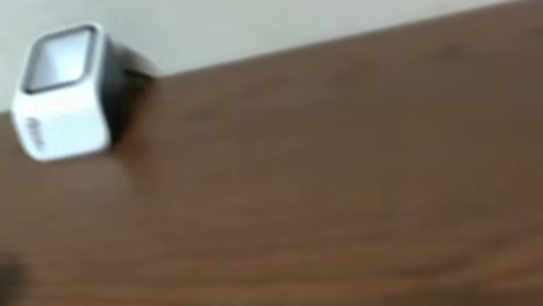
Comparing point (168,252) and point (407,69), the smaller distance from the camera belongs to point (168,252).
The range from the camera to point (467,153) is 15.5 inches.
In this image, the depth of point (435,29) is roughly 21.8 inches.
